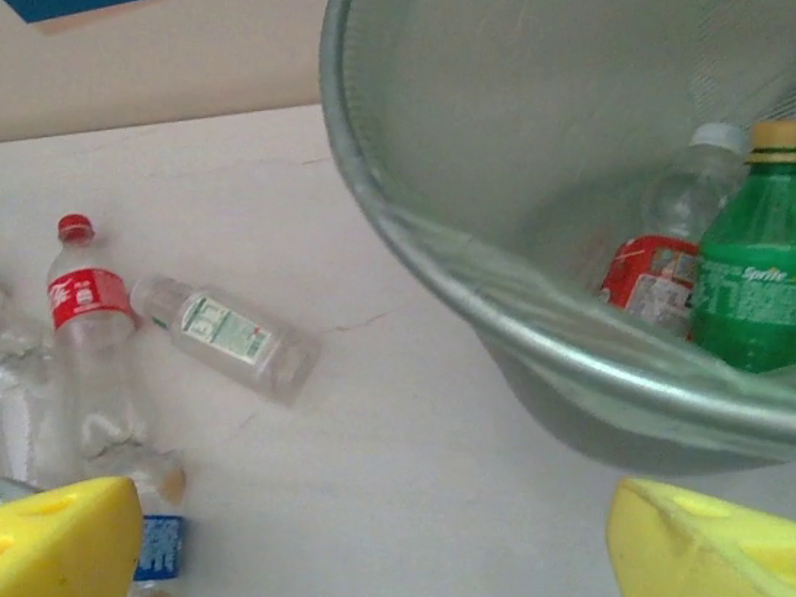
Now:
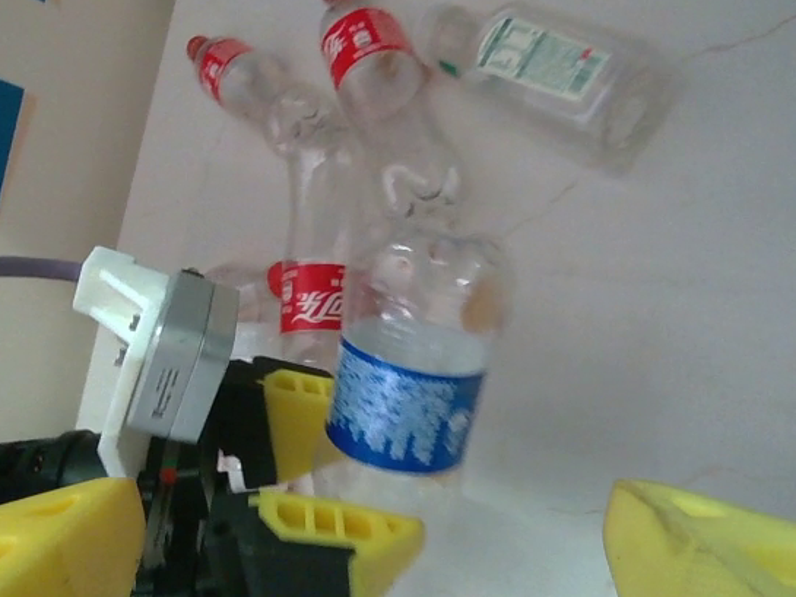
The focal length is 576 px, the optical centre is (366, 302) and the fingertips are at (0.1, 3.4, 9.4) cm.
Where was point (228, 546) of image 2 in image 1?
out of view
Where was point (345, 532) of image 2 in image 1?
out of view
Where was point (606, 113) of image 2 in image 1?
[273, 368]
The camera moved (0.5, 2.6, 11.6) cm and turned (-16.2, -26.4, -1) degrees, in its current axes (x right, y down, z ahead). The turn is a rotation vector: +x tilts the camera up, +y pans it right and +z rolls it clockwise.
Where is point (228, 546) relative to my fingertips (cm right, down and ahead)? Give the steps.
In image 1: out of view, so can't triangulate
Depth by eye ≈ 18.1 cm
Right of the camera = (x − centre x) × depth / focal length = (228 − 366) × 18.1 / 576 = -4.3 cm
Down from the camera = (y − centre y) × depth / focal length = (546 − 302) × 18.1 / 576 = 7.7 cm
From the fingertips = (right, down, depth) − fingertips = (-4.3, 7.7, 18.1) − (0.1, 3.4, 9.4) = (-4.4, 4.3, 8.7) cm
Is that point where the fingertips would close? no
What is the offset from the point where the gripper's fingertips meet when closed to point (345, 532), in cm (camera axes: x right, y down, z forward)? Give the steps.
In image 1: out of view, so can't triangulate
Depth by eye ≈ 20.0 cm
Right of the camera = (x − centre x) × depth / focal length = (345 − 366) × 20.0 / 576 = -0.7 cm
Down from the camera = (y − centre y) × depth / focal length = (532 − 302) × 20.0 / 576 = 8.0 cm
From the fingertips = (right, down, depth) − fingertips = (-0.7, 8.0, 20.0) − (0.1, 3.4, 9.4) = (-0.8, 4.6, 10.6) cm
Is that point where the fingertips would close? no
